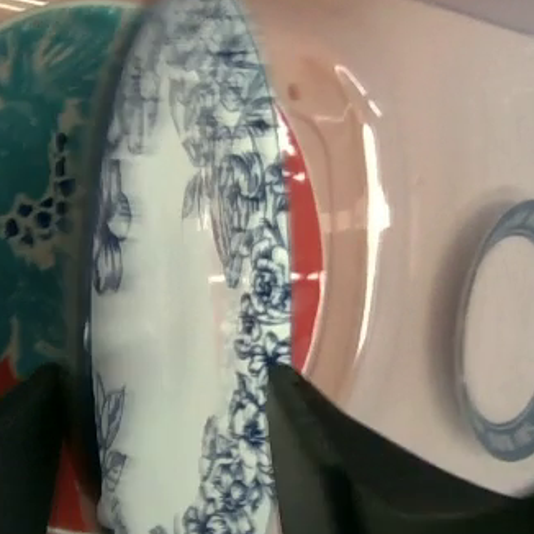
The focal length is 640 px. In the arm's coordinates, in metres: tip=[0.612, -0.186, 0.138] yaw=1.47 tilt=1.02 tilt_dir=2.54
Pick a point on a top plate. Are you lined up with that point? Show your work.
Top plate: pixel (192, 289)
Where the gripper would land if lowered straight down: (166, 375)
Offset right in the image ≈ 0.011 m
Offset up in the image ≈ 0.020 m
Image right, in the arm's axes = (cos(yaw), sin(yaw)) = (cos(1.47), sin(1.47)) = (0.101, 0.995)
Image up, in the arm's axes = (-sin(yaw), cos(yaw)) = (-0.995, 0.101)
Move = offset right × image right + offset up × image up = 0.011 × (0.101, 0.995) + 0.020 × (-0.995, 0.101) = (-0.019, 0.013) m
New position = tip + move = (0.612, -0.186) + (-0.019, 0.013) = (0.593, -0.173) m
Distance to move = √((-0.019)² + 0.013²) = 0.023 m
Lined up (within 0.02 m)? 0.023 ≥ 0.02, so no
